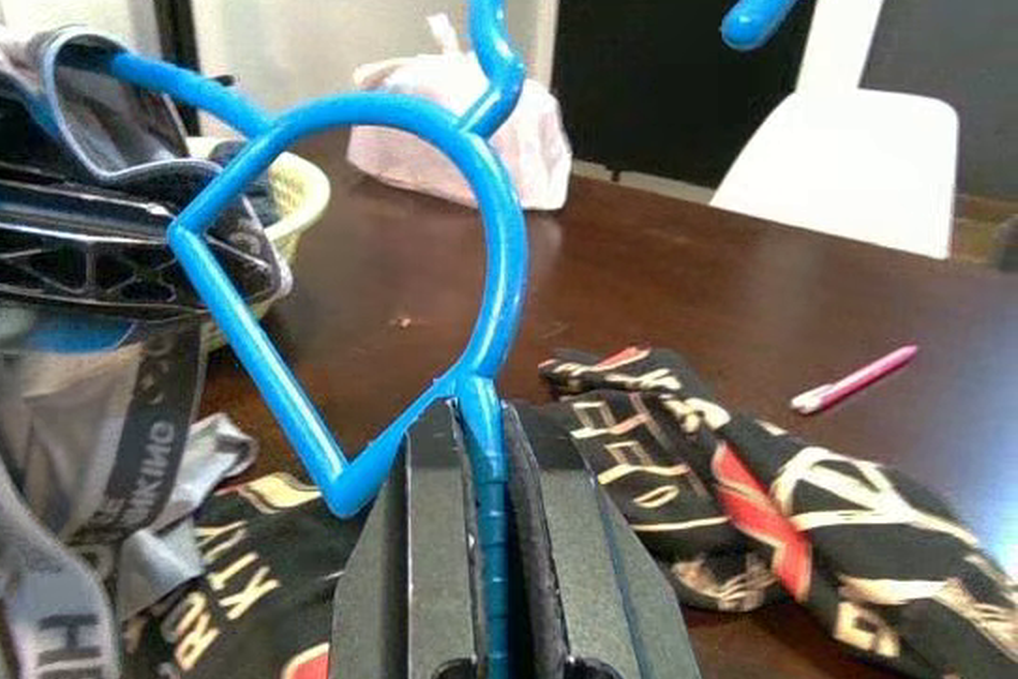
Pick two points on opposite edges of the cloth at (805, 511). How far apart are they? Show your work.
Actual size ≈ 7.7 cm
Opposite edges: (755, 607), (835, 454)
Size in pixels = √((835 − 755)² + (607 − 454)²) = 173 px
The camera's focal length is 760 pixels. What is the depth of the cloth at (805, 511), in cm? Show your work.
Depth = focal length × actual size ÷ size in pixels = 760 × 7.7 ÷ 173 = 33.8 cm
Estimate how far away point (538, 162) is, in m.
0.770
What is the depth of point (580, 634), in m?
0.066
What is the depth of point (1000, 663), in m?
0.254
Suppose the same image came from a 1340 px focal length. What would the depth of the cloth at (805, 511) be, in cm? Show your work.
Depth = focal length × actual size ÷ size in pixels = 1340 × 7.7 ÷ 173 = 59.6 cm
